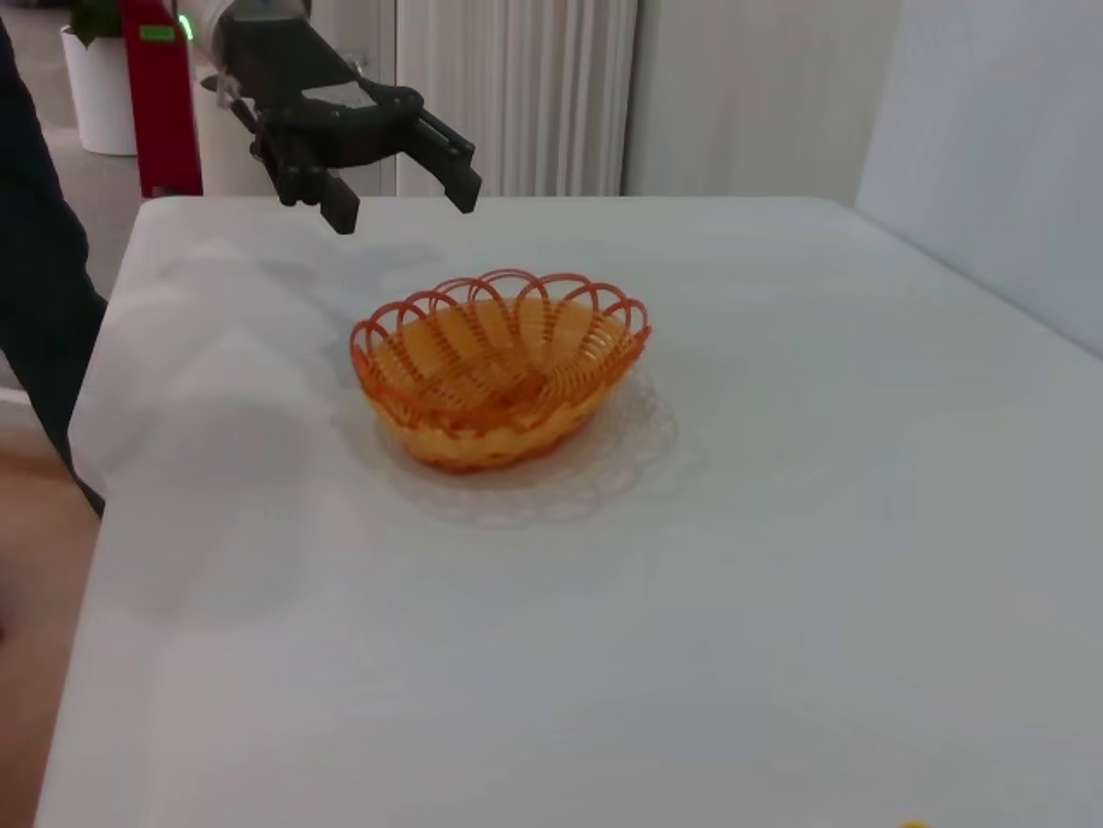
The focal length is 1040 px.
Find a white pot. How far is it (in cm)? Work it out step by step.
Location: (97, 76)
Edges: (93, 42), (107, 153)
Apparent size = sqrt((107 - 93)^2 + (153 - 42)^2) = 112 px
Physical size ≈ 34.1 cm
Distance from the camera = focal length * physical size / apparent size = 1040 * 34.1 / 112 = 316.6 cm
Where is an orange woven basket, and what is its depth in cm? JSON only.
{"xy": [485, 370], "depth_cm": 55.0}
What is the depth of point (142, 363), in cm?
55.9
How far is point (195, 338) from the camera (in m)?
0.591
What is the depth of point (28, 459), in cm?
180.1
